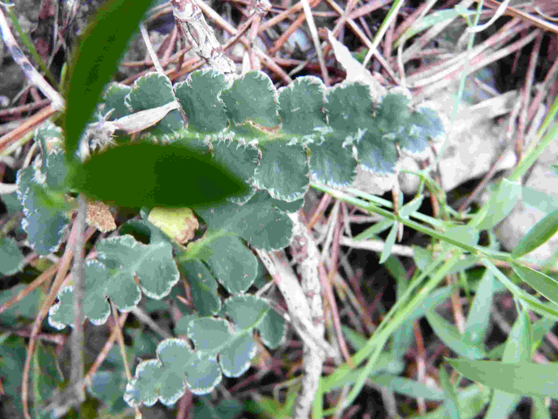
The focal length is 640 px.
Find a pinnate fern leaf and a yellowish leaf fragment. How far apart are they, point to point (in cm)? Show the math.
Pinnate fern leaf: at (206, 352), depth: about 13.0 cm
Yellowish leaf fragment: at (175, 223), depth: about 12.5 cm
Offset in the image plane: about 2.7 cm
Depth offset = 13.0 - 12.5 = 0.5 cm
Straight-line distance = sqrt(offset in the image plane^2 + depth offset^2) = sqrt(2.7^2 + 0.5^2) = 2.7 cm
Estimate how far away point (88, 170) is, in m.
0.077
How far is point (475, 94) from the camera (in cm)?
16.1
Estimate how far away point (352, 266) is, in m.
0.173
